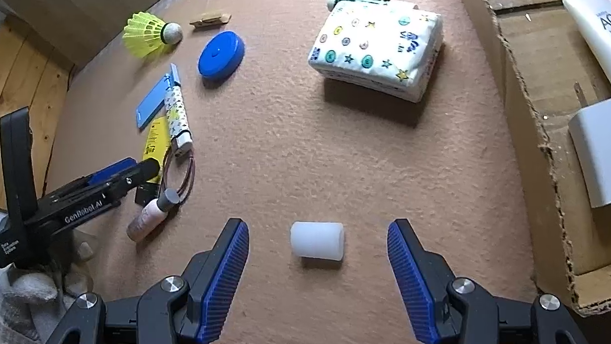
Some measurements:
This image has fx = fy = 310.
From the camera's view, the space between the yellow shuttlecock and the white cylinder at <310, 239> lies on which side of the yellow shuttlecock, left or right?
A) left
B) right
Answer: B) right
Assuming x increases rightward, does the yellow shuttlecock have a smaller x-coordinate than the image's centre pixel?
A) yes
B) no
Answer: A) yes
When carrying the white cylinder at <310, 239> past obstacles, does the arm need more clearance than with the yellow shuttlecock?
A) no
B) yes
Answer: A) no
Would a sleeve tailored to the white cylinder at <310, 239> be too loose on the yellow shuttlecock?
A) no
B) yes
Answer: A) no
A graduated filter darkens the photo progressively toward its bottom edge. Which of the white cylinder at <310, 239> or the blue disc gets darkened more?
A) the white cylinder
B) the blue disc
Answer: A) the white cylinder
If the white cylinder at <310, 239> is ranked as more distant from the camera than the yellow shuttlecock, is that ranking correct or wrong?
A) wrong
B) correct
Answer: A) wrong
